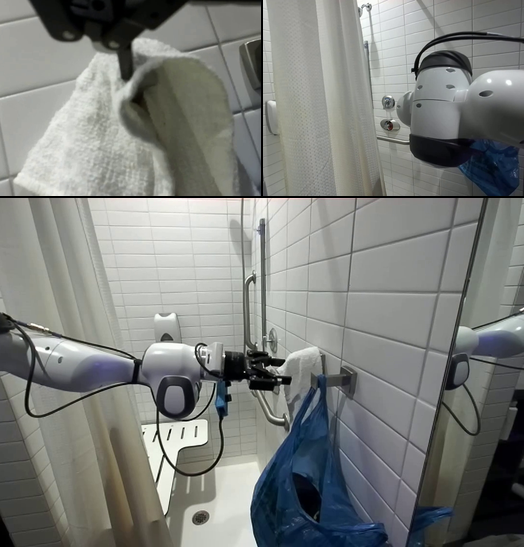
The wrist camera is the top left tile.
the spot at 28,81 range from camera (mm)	171
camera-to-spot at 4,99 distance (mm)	169
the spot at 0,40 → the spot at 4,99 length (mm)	39
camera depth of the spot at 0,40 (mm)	175
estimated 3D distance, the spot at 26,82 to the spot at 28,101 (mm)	12
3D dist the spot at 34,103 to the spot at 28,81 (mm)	15
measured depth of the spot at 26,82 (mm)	171
